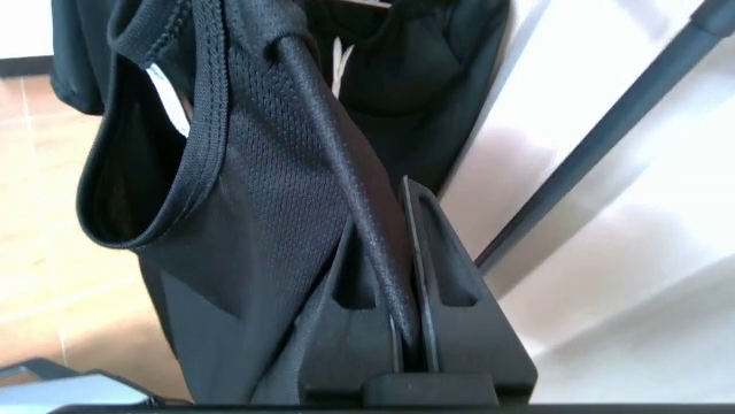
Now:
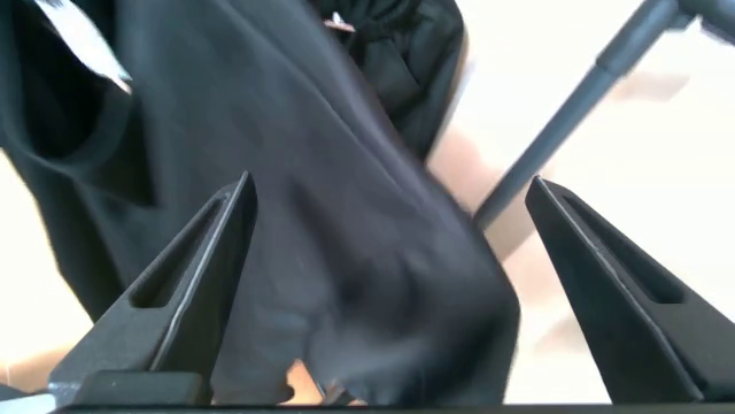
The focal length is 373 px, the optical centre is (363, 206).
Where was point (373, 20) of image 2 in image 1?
out of view
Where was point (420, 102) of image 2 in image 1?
[461, 83]
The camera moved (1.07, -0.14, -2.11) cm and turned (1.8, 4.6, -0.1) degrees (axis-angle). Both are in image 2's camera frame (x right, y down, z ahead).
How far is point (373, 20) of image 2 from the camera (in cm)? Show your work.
Match in image 1: out of view, so can't triangulate
Estimated depth ≈ 51.7 cm
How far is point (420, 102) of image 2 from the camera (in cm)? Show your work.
Match in image 1: (461, 83)
Lens distortion: small
Without the rotation = (461, 83) rotated by (-1.8, -4.6, 0.1) degrees = (429, 98)
Parallax in x = 429 − 420 = 9 px, too small to triangulate
Estimated depth ≈ 58.8 cm
